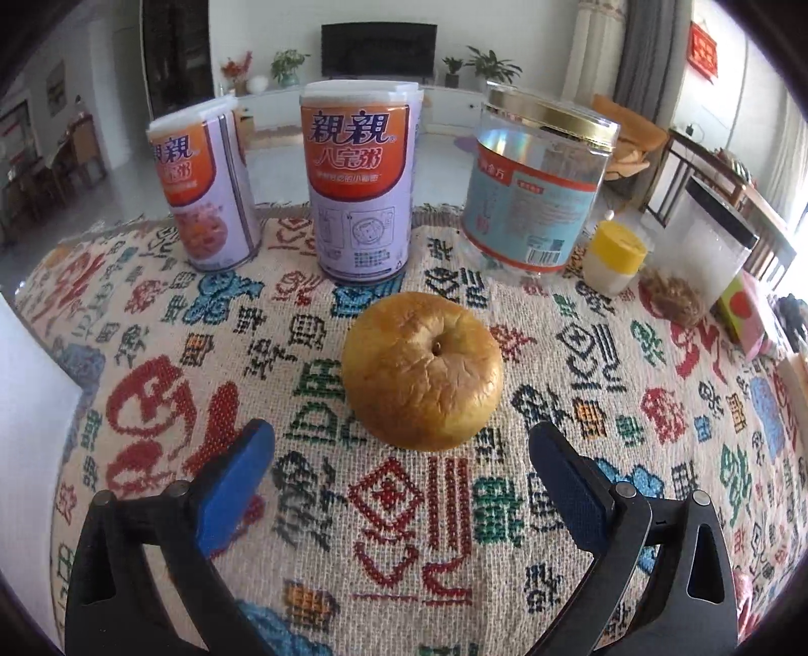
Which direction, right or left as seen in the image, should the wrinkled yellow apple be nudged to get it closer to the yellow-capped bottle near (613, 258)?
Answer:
right
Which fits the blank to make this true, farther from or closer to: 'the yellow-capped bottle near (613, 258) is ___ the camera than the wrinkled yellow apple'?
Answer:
farther from
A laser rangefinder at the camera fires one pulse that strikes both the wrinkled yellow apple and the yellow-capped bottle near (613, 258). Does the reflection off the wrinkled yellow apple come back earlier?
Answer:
yes
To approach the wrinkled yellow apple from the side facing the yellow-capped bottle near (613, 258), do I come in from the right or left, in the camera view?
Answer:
right
